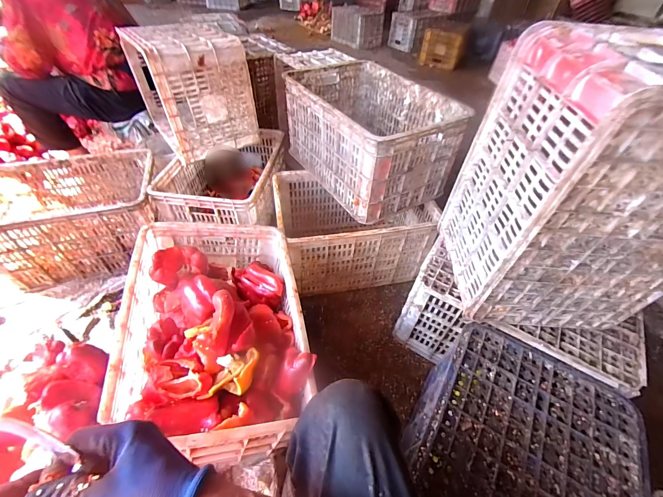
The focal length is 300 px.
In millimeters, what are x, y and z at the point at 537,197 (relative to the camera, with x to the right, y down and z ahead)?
(324, -80, 476)

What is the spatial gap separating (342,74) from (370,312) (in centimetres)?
88.0

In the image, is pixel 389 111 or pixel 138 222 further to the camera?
pixel 389 111

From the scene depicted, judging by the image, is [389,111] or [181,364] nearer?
[181,364]

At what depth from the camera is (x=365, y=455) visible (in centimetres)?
33.5

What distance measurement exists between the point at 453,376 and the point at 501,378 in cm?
10.4

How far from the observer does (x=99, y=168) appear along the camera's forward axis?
3.865ft

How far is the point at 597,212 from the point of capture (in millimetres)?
448

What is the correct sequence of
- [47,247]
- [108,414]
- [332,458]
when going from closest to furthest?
[332,458] → [108,414] → [47,247]

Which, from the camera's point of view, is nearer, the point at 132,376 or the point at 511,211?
the point at 511,211

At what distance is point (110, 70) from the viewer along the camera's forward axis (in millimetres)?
1196

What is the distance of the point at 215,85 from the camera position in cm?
97.8

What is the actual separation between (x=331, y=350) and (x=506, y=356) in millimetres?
492

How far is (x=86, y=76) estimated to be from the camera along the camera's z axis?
1.192 m

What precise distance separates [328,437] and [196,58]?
1027 mm

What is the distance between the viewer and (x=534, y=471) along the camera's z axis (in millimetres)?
517

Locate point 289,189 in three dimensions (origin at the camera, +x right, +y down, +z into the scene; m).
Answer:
(-0.155, -0.221, 1.137)

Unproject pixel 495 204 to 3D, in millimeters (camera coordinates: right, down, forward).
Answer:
(324, -87, 596)

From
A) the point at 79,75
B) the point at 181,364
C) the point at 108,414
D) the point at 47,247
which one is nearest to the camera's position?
the point at 108,414

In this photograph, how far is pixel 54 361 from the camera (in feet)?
2.634

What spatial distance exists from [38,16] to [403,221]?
61.63 inches

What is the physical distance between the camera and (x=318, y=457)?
1.143ft

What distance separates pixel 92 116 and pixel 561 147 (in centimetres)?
160.1
